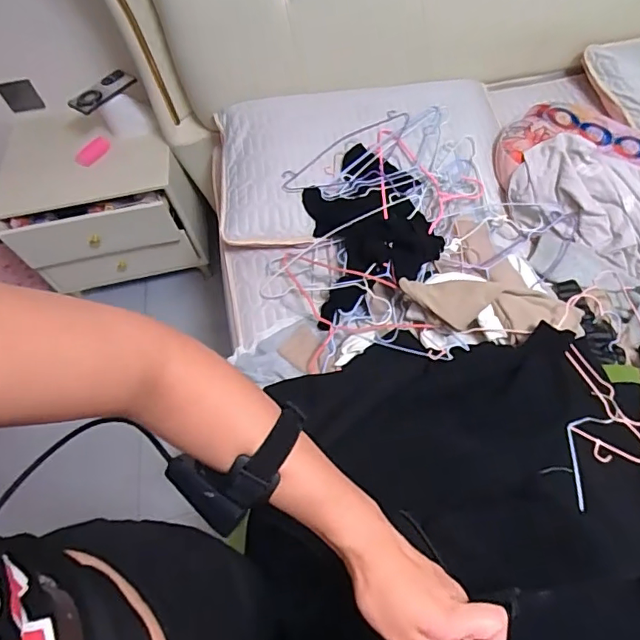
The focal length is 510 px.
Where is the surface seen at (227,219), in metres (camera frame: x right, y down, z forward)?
(-0.197, -0.228, 1.110)

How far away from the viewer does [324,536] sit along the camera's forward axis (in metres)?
0.40

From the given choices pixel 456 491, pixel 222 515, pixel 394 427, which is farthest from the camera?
pixel 394 427

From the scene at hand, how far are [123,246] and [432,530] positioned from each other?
1145 millimetres

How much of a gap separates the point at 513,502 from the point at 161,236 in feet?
3.66

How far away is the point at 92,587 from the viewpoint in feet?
1.30

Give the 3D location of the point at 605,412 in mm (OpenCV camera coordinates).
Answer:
(430, 133, 750)

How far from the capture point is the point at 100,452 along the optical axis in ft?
2.24

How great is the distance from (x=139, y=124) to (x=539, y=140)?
1001 millimetres

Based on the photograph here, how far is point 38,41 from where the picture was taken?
3.935ft

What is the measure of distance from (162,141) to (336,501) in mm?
1197

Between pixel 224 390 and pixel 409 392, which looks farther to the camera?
pixel 409 392

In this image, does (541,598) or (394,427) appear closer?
(541,598)

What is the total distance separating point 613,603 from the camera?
603 mm

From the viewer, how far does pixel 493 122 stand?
127.5 cm

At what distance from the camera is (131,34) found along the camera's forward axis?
1104 mm

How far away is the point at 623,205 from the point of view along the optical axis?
94.8cm

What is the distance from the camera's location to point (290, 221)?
3.665ft

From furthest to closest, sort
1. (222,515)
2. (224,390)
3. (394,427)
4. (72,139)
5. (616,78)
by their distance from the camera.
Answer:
(72,139), (616,78), (394,427), (222,515), (224,390)

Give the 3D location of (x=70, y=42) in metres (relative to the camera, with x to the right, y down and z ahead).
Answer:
(-0.598, -0.675, 1.188)

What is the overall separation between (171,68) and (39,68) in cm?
36.3

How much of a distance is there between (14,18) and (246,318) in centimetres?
90.8

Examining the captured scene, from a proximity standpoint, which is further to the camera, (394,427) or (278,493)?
(394,427)
